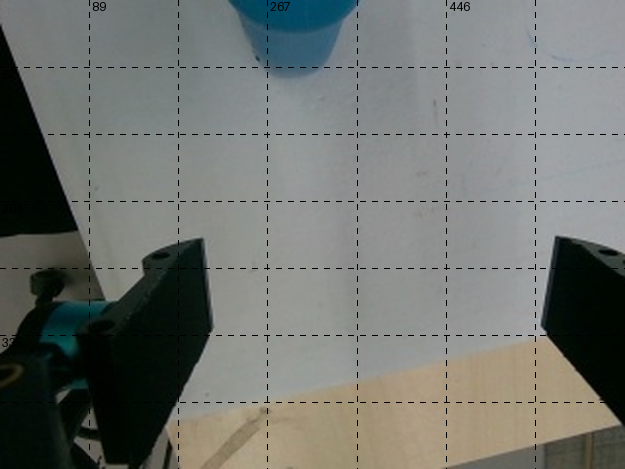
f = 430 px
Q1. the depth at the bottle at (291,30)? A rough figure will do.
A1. 12cm

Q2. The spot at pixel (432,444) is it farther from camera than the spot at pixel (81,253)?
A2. No

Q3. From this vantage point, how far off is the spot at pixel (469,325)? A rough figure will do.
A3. 30cm

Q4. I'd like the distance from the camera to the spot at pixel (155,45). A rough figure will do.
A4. 25cm

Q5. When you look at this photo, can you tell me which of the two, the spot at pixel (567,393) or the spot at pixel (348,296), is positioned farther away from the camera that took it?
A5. The spot at pixel (567,393)

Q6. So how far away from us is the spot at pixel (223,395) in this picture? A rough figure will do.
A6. 31cm

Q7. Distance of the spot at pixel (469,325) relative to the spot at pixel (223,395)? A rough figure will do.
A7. 19cm

